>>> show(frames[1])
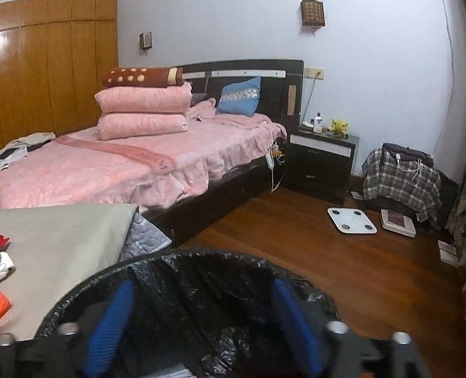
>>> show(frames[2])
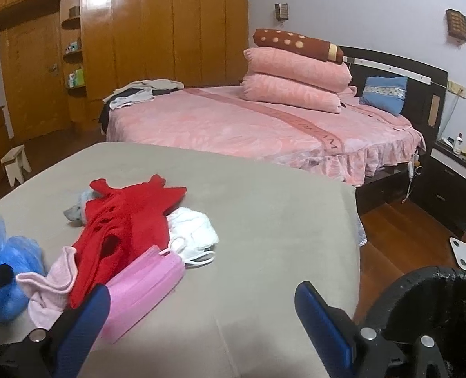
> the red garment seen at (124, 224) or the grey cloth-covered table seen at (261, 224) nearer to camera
red garment
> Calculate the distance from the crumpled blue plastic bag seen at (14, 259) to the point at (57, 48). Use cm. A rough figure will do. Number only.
369
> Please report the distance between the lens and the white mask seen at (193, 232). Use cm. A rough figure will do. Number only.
21
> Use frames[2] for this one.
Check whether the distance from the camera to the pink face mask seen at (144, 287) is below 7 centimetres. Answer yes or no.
No
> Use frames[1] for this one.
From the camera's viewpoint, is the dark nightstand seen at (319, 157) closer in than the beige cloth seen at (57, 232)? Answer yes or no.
No
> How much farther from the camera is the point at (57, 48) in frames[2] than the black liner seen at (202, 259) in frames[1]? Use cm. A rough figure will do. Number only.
194
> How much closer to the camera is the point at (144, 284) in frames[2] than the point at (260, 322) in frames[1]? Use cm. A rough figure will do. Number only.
14
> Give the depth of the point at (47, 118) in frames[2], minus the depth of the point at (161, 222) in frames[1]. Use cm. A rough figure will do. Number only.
164
